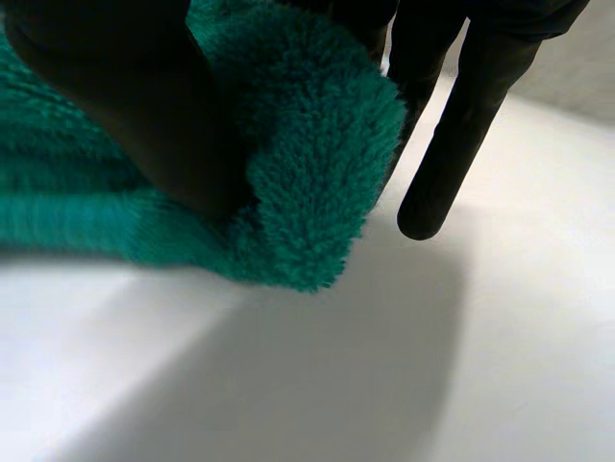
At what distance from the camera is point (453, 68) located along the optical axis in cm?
60.7

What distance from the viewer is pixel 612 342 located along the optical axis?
0.465 ft

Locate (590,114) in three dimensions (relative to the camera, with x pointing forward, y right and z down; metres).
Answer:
(0.548, 0.418, -0.166)

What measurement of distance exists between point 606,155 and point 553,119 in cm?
13.0

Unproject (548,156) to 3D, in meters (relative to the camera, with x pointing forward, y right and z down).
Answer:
(0.319, 0.207, -0.061)

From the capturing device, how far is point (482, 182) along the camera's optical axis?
233mm

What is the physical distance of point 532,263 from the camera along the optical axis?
17.1 centimetres

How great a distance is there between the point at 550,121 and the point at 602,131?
99 mm

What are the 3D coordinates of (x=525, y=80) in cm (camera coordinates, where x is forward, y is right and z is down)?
(57.1, 33.6, -22.4)

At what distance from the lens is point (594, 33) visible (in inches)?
20.15

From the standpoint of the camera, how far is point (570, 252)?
0.603 feet

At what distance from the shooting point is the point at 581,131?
18.02 inches

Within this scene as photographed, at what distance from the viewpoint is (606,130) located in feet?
1.694

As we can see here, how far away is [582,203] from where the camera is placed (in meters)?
0.241
